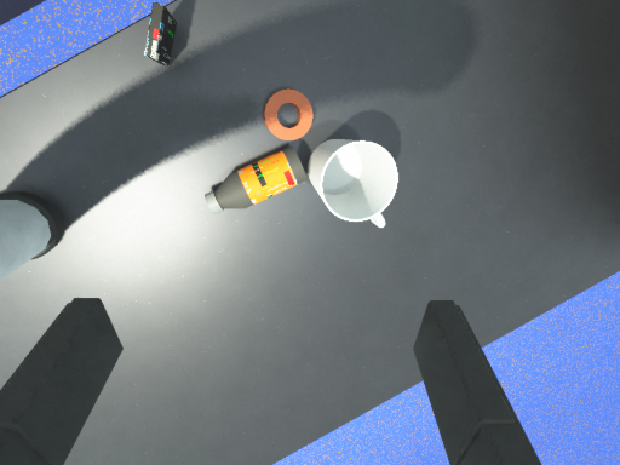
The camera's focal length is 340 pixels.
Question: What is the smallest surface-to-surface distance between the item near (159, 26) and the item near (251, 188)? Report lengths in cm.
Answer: 15

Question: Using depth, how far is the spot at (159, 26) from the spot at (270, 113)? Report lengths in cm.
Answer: 15

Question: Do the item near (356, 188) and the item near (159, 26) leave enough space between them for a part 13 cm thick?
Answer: yes

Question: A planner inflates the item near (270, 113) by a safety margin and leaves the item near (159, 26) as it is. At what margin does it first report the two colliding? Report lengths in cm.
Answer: 12

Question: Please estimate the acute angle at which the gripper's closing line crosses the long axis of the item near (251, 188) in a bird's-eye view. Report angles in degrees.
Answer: 24

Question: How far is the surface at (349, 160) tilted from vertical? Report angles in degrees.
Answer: 90

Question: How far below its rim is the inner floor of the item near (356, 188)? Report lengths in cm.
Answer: 11

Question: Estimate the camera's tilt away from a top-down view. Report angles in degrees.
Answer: 23

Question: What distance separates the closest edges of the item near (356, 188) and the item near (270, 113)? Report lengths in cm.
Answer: 3

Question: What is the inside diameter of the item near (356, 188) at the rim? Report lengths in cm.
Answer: 9

